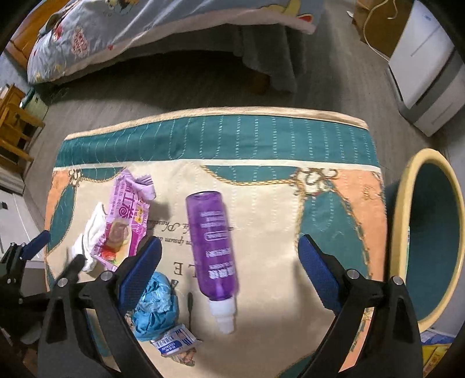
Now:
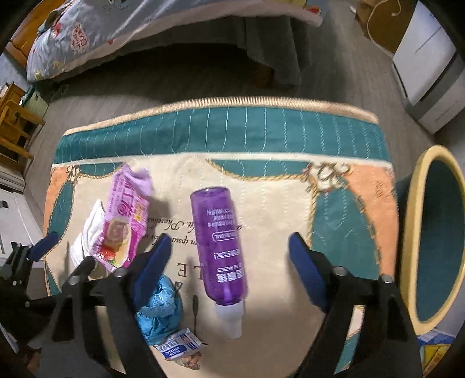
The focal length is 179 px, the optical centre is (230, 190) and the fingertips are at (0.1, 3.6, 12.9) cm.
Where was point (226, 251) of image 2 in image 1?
[217, 250]
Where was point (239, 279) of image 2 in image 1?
[230, 276]
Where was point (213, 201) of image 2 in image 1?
[207, 204]
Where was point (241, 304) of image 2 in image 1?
[233, 300]
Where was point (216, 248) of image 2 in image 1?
[209, 247]
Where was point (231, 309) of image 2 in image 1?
[223, 305]
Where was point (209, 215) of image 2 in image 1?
[202, 216]
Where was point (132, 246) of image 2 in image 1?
[132, 246]
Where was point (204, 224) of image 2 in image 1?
[198, 225]
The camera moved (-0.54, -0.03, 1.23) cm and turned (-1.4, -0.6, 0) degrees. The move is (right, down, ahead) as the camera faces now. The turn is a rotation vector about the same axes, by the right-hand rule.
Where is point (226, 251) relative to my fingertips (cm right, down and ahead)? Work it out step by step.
Match in image 1: (217, 250)
Lens distortion: small
Corrected for the turn = (217, 250) rotated by (1.4, 0.6, 0) degrees = (219, 245)
Shift in x = 219 − 226 = -7 px, too small to triangulate
Depth ≈ 12.2 cm
Right of the camera ≈ -0.3 cm
Down from the camera ≈ 4.4 cm
From the fingertips = (right, down, depth) − fingertips = (-0.3, 4.4, 12.2) − (0.1, 3.6, 12.9) = (-0.4, 0.8, -0.7) cm
Would the fingertips close on that exact spot? yes
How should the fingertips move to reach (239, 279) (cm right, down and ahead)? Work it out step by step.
Match in image 1: (230, 276)
Lens distortion: small
Corrected for the turn = (230, 276) rotated by (1.4, 0.6, 0) degrees = (232, 271)
Shift in y = 271 − 279 = -8 px, too small to triangulate
Depth ≈ 11.9 cm
Right of the camera ≈ 0.7 cm
Down from the camera ≈ 6.5 cm
From the fingertips = (right, down, depth) − fingertips = (0.7, 6.5, 11.9) − (0.1, 3.6, 12.9) = (0.6, 2.9, -1.0) cm
Would the fingertips close on that exact spot? no
